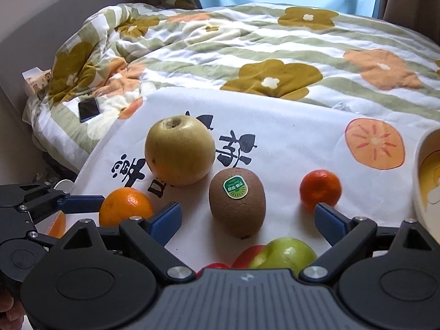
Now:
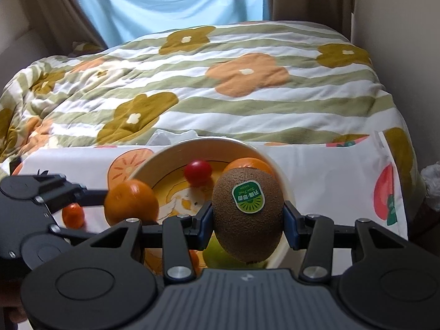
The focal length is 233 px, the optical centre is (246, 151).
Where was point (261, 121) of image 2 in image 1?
[410, 120]
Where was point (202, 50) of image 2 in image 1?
[329, 32]
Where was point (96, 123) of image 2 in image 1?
[213, 78]
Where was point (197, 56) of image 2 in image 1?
[327, 37]
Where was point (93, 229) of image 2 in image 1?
[348, 212]
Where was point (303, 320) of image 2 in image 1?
on the gripper
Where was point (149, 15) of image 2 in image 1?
out of view
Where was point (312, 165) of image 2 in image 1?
out of view
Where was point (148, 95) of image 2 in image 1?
[284, 62]
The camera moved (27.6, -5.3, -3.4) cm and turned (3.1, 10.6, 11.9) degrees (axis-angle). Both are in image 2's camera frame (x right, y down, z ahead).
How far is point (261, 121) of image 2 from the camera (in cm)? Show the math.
Match in image 1: (410, 120)
Lens distortion: too large to triangulate
Depth by eye: about 61.9 cm
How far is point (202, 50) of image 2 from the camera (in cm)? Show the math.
Match in image 1: (329, 32)
Lens distortion: too large to triangulate
Depth by eye: about 93.5 cm
